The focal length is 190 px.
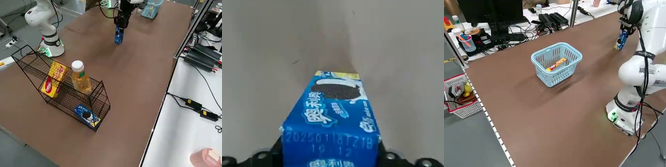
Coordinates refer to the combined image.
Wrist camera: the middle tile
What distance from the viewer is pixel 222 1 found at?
257 millimetres

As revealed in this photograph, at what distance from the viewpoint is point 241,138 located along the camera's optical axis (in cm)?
31.4

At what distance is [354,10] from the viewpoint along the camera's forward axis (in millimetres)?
248

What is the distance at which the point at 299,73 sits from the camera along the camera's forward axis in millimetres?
278

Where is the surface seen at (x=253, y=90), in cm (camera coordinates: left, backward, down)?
(11.8, -29.0, 1.1)

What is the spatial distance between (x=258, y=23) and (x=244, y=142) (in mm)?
188

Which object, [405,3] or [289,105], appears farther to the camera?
[289,105]

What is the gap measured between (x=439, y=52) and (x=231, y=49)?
293mm

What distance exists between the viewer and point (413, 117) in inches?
11.20

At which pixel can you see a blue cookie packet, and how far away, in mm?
(332, 122), 122 mm

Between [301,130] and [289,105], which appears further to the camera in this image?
[289,105]

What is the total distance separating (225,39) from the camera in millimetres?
271

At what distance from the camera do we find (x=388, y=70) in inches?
10.53

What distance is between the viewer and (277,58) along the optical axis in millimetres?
274

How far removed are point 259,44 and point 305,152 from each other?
20.3 centimetres

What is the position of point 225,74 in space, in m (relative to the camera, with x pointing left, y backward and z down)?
(0.158, -0.286, -0.014)

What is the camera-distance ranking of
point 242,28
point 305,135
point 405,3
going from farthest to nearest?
1. point 242,28
2. point 405,3
3. point 305,135

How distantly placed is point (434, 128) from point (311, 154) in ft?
0.801
